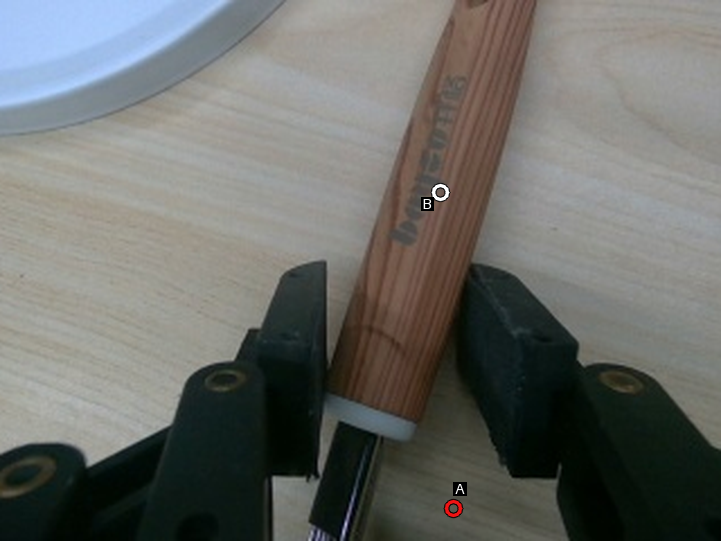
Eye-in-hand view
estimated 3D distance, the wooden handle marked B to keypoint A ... 68 millimetres
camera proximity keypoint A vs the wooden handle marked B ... The wooden handle marked B
